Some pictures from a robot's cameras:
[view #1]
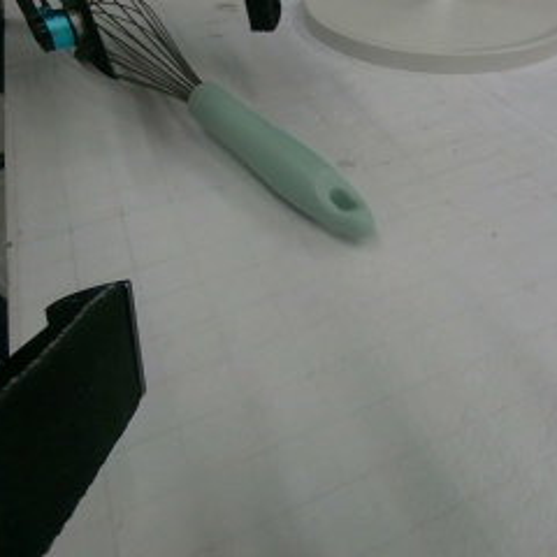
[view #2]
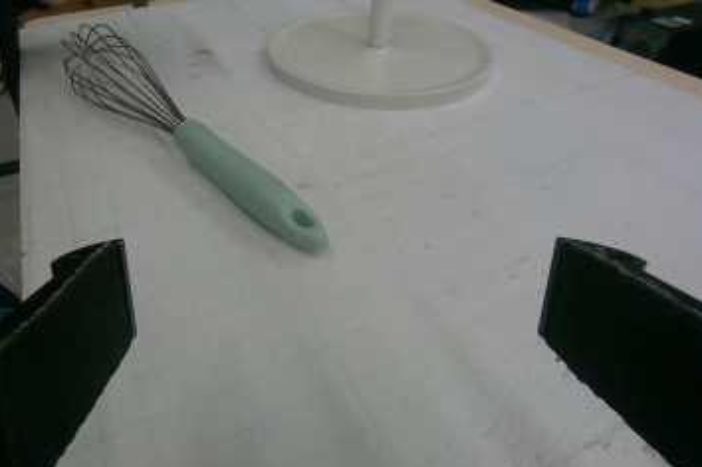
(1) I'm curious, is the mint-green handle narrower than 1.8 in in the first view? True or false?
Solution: true
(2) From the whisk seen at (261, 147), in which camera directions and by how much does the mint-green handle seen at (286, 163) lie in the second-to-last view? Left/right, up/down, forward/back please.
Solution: right 0.5 in, then down 0.4 in, then back 0.3 in
